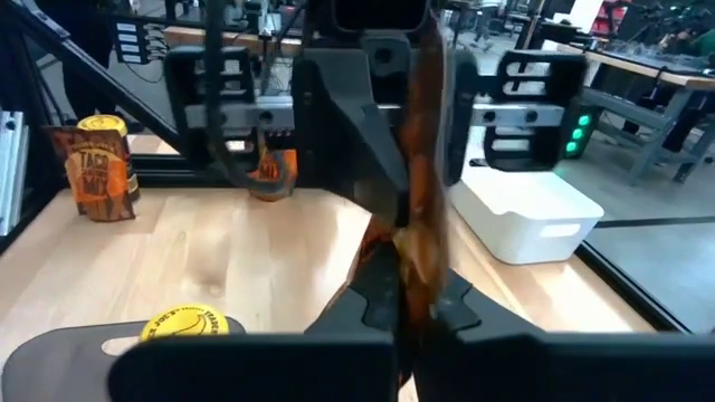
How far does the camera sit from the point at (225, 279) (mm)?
approximately 400 mm
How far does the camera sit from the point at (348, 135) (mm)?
approximately 132 mm
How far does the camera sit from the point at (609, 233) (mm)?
approximately 2314 mm
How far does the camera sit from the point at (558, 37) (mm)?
approximately 3885 mm
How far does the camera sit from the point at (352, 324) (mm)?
approximately 61 mm
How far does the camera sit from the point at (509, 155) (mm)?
approximately 186 mm
